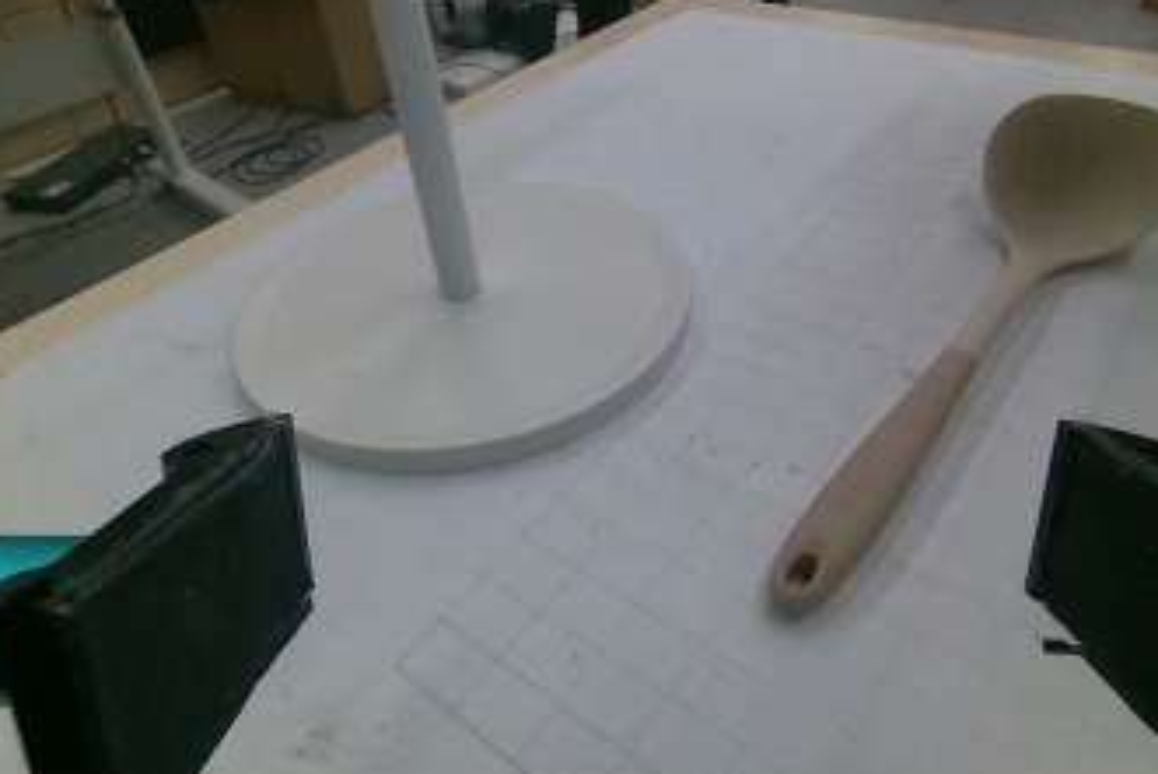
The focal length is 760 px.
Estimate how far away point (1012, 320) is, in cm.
33.3
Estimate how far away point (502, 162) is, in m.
0.477
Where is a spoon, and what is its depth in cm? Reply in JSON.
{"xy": [1093, 159], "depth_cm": 35.9}
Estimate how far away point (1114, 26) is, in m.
2.330
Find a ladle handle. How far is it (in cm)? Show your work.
Location: (841, 523)
Opposite edges: (849, 462), (900, 499)
Apparent span = sqrt((900 - 849)^2 + (499 - 462)^2) = 63 px
Actual span: about 2.0 cm
Depth = focal length * actual span / apparent span = 760 * 2.0 / 63 = 24.1 cm
